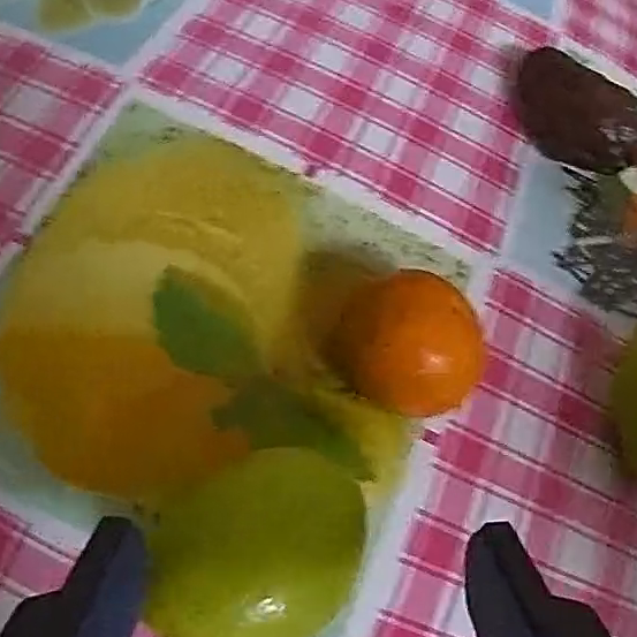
If a cover slid in from the right edge of the image, would the orange near x=411, y=342 be hidden before or after the green fruit near x=258, y=555? -> Before
To shift a digital zoom from framing the orange near x=411, y=342 to framing the green fruit near x=258, y=555, which horizontal direction must the view pan in the image, left or right? -> Left
If objects in the photo were listed from top to bottom, which of the orange near x=411, y=342 or the green fruit near x=258, y=555 would come earlier? -> The orange
